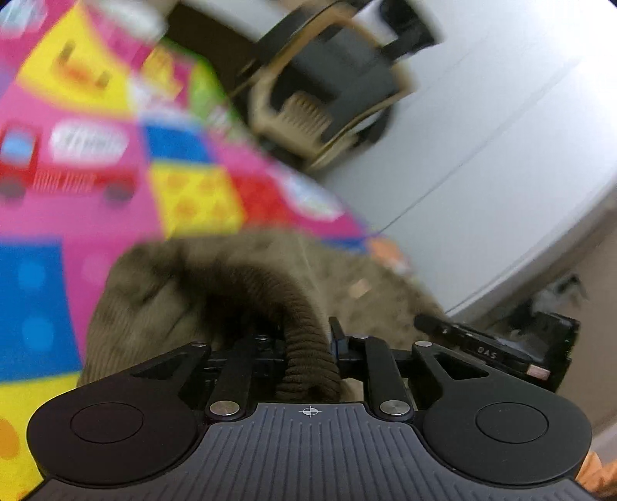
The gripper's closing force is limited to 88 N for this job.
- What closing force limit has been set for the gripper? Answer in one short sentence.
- The closing force limit is 88 N.
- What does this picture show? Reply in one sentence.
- A black gripper is at a crumpled brownish cloth lying on a brightly coloured patterned sheet, with a chair and a pale wall blurred in the background.
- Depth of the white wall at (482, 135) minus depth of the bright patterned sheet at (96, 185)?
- 23.0in
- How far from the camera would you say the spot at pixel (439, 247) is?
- 33.3in
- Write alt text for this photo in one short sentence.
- A black robot gripper holds a fold of brown fabric over a colourful patterned sheet.
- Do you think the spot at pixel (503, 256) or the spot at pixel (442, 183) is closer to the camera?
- The spot at pixel (503, 256)
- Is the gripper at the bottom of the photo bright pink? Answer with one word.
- No
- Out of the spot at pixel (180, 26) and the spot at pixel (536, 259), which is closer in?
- The spot at pixel (536, 259)
